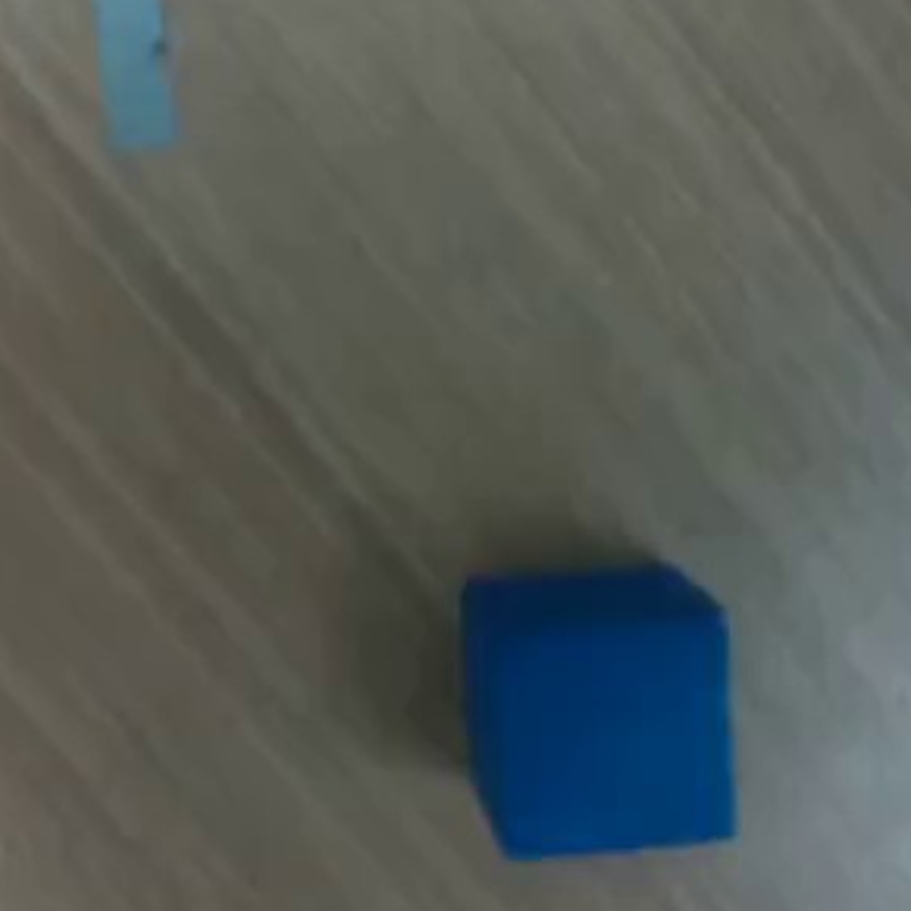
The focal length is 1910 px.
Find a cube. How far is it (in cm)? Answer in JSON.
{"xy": [590, 665], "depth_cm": 20.0}
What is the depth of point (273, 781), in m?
0.225
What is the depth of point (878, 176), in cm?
22.6
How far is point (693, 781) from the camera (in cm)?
20.3
